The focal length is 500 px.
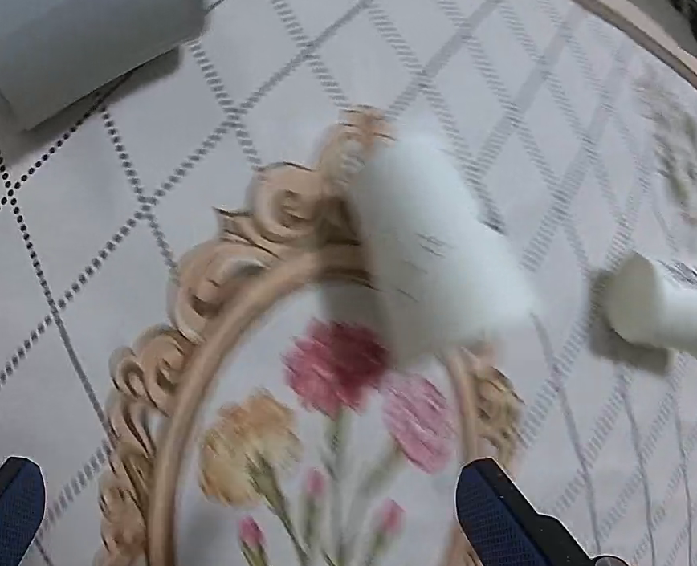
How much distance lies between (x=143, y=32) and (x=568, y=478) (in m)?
0.333

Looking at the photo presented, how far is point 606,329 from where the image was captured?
300 millimetres

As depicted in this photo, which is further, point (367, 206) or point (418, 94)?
point (418, 94)

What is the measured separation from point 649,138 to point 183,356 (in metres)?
0.401

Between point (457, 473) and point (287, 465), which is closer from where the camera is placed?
point (287, 465)

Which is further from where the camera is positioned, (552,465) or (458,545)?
(552,465)

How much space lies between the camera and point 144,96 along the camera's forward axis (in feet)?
0.731

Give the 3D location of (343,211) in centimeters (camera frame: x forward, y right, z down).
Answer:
(24.7, -0.2, -3.6)

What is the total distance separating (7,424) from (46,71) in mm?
157

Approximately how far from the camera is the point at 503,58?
1.012 feet

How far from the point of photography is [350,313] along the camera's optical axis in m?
0.240

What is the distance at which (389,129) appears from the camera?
26.5cm

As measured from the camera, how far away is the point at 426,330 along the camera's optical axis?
0.634 ft

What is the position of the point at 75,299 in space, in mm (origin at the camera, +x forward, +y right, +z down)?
(198, -122, 6)

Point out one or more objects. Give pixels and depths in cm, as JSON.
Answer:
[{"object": "desk", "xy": [60, 433], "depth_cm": 18.6}]

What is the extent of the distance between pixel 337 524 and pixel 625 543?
23.7cm

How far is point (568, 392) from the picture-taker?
28.1 centimetres

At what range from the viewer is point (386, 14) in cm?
28.1
